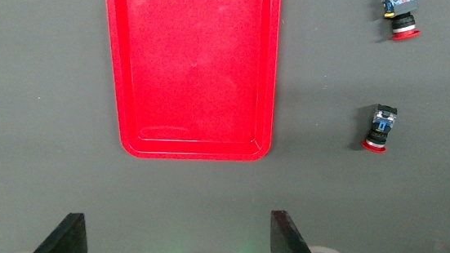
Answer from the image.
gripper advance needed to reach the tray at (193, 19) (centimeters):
36.4
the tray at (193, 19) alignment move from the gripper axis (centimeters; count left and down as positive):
(-0.1, -18.1)
